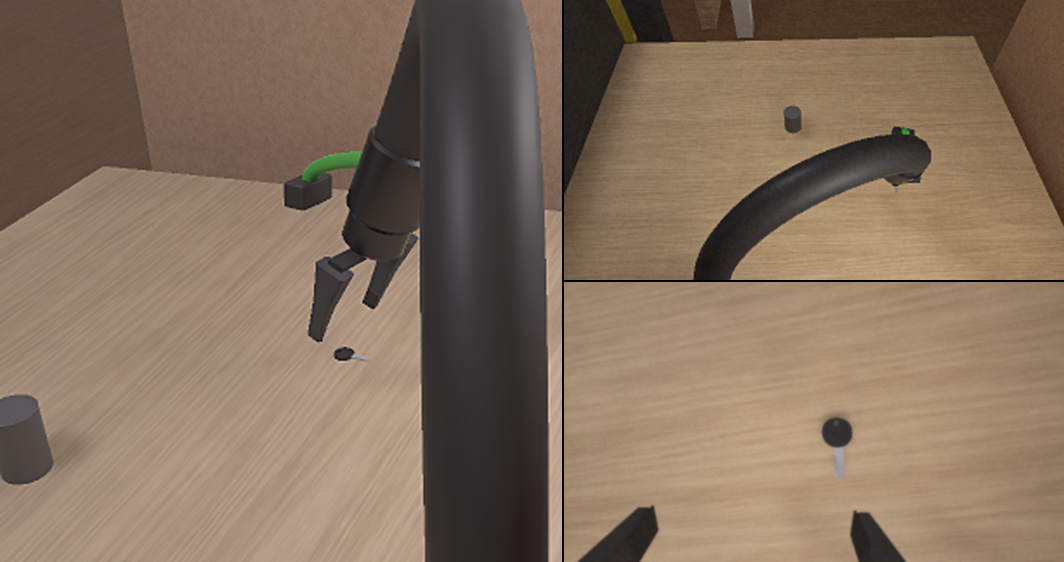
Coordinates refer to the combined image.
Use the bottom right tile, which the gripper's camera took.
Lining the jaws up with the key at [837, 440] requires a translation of 4.9 centimetres to the right and 0.3 centimetres up.
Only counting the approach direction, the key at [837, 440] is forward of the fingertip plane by 6.7 centimetres.
